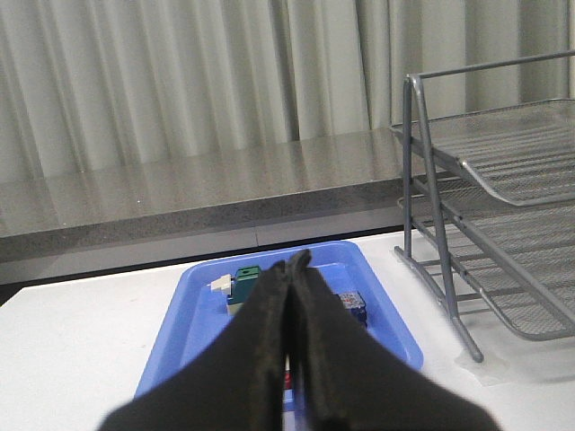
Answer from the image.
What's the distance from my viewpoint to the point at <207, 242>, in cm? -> ~76.8 cm
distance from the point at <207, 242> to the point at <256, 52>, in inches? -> ~27.3 in
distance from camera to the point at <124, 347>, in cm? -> ~54.0 cm
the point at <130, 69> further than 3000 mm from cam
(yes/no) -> no
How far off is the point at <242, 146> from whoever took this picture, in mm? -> ~1300 mm
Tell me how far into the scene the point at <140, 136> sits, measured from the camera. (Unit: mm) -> ~1286 mm
